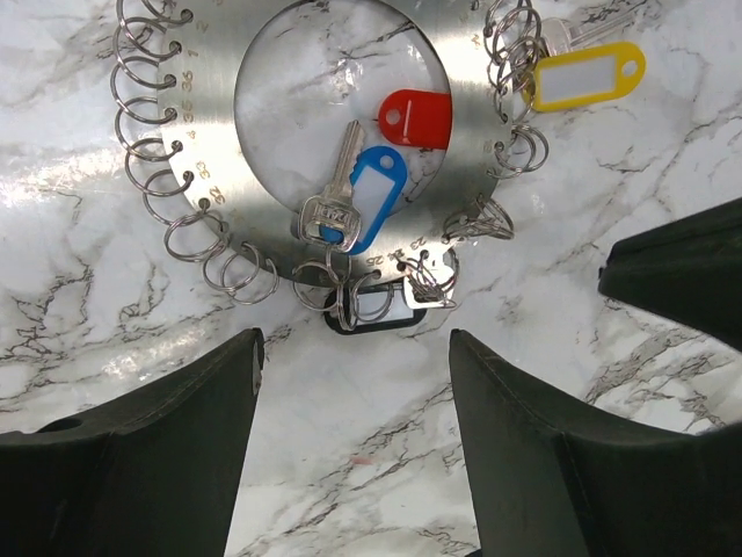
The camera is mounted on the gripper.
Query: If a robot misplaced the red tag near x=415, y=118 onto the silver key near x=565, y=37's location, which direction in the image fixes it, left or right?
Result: left
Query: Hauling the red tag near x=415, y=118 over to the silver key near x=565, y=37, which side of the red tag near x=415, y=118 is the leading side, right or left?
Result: right
